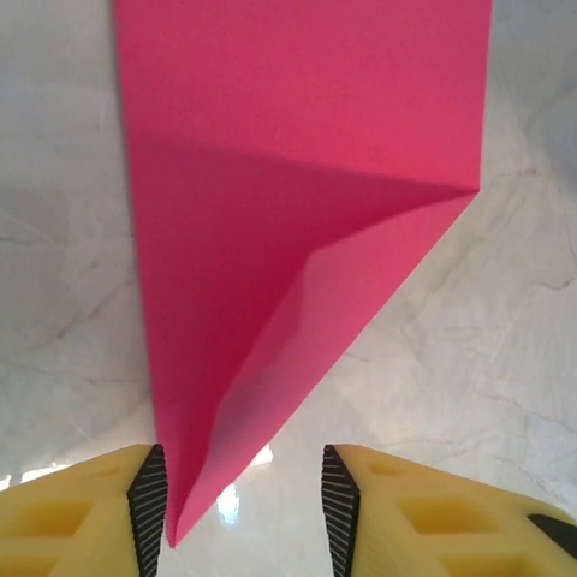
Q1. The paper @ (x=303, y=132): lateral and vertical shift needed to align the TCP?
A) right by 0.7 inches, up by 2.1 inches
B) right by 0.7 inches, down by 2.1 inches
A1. A

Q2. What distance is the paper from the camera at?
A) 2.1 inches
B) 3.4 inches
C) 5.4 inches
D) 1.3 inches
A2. C

